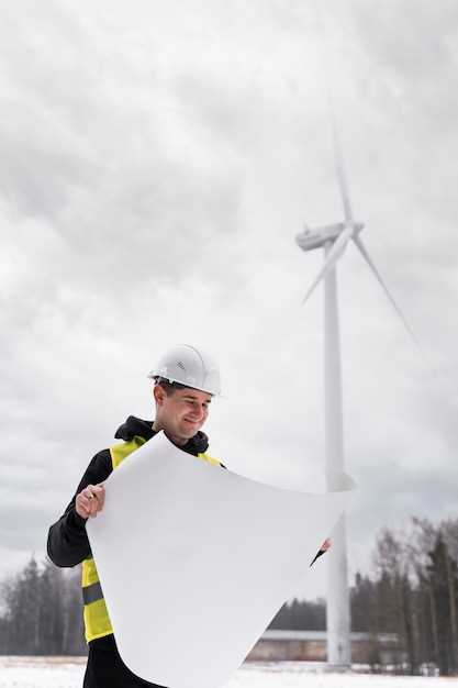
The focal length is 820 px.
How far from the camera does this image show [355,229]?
1427 inches

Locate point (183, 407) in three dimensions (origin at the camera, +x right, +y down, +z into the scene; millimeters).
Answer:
(-169, 237, 3090)

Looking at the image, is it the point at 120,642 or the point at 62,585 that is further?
the point at 62,585

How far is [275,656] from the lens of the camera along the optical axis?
174 ft

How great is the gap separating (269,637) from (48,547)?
53998 mm

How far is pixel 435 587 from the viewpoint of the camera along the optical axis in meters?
43.8

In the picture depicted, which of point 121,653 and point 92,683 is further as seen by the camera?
point 92,683

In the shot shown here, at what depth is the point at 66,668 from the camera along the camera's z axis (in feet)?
67.7

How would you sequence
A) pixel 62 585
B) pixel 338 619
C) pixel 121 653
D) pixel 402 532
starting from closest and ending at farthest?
1. pixel 121 653
2. pixel 338 619
3. pixel 402 532
4. pixel 62 585

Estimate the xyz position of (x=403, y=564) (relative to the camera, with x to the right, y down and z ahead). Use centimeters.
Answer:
(980, 1235, 4616)

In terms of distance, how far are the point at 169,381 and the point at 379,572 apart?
46.6m

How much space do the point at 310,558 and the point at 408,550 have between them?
152 feet

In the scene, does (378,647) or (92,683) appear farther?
(378,647)

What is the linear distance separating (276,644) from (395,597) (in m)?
13.5

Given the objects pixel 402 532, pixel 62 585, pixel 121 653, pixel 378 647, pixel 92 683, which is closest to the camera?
pixel 121 653

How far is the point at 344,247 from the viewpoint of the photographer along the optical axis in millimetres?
36281

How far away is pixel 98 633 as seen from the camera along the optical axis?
295 centimetres

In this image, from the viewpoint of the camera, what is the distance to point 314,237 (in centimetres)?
4025

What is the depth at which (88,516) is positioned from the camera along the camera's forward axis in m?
2.67

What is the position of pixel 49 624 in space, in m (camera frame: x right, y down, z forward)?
(-12.10, 18.96, 55.59)

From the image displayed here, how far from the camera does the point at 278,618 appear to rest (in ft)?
218

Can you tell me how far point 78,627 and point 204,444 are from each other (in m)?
55.3

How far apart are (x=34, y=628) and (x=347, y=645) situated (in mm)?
29823
